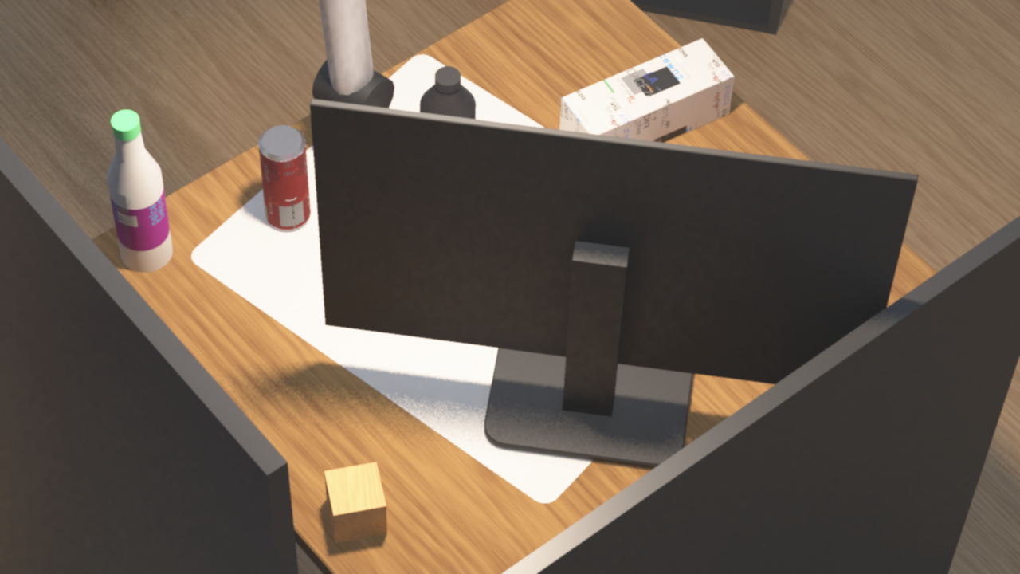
| depth at the monitor @ (596, 265) | 2.42 m. |
| the spot at pixel (1006, 529) vs the cube @ (355, 502) closest | The cube @ (355, 502). |
| camera range to the can @ (284, 177) | 2.71 m. |
| camera depth of the bottle @ (138, 198) | 2.65 m. |
